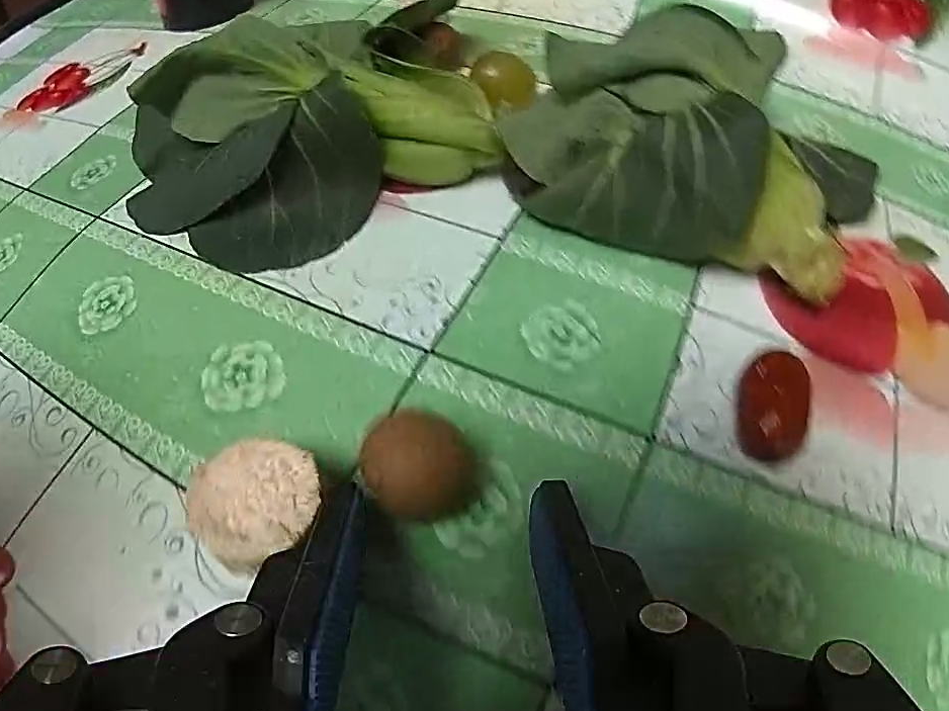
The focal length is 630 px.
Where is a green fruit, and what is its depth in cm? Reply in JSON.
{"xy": [504, 78], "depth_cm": 20.6}
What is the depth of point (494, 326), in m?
0.162
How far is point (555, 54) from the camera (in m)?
0.178
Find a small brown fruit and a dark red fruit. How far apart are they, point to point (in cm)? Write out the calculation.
Small brown fruit: at (418, 462), depth: about 11.7 cm
Dark red fruit: at (774, 405), depth: about 12.8 cm
Difference across the image: about 8.2 cm
Depth difference = 12.8 - 11.7 = 1.1 cm
Total distance = sqrt(difference across the image^2 + depth difference^2) = sqrt(8.2^2 + 1.1^2) = 8.3 cm
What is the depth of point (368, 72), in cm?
18.4
